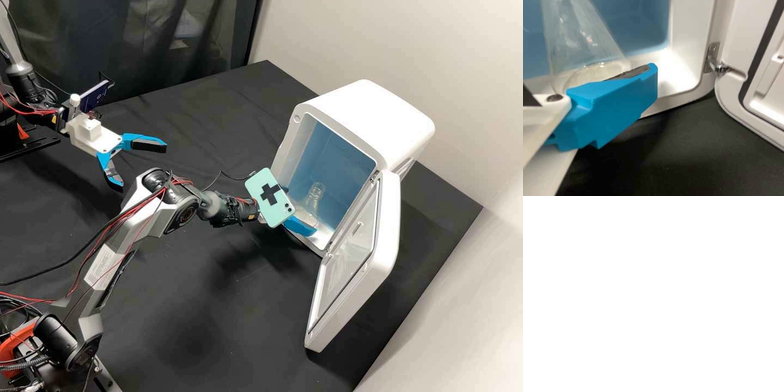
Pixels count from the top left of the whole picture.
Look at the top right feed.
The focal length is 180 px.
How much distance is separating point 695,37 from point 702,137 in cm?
10.1

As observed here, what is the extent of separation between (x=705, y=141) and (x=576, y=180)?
0.13 m

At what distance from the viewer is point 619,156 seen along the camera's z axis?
18.4 centimetres

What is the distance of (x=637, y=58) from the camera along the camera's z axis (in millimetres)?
241

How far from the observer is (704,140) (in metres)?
0.19

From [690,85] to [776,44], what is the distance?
8.7 cm

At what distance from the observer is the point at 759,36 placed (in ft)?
0.44

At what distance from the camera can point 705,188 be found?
160 mm

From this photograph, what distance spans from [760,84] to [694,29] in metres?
0.07

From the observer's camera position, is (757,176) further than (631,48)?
No

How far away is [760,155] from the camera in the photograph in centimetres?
17.6

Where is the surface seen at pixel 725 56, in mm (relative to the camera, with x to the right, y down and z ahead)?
(63, -37, 164)

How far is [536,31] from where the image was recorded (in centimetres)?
28.8

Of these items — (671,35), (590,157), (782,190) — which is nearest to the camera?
(782,190)

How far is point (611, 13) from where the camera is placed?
30.4cm

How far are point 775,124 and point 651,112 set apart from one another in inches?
4.59

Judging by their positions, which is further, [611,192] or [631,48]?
[631,48]

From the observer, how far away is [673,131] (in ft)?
0.65

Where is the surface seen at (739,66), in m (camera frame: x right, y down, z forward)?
(0.072, -0.027, 0.158)

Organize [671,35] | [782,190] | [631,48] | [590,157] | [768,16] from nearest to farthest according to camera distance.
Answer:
1. [768,16]
2. [782,190]
3. [590,157]
4. [671,35]
5. [631,48]

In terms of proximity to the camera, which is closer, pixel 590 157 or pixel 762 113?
pixel 762 113

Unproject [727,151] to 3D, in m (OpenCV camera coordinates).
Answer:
(0.071, 0.052, 0.181)

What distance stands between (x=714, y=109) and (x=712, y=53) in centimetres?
7.1
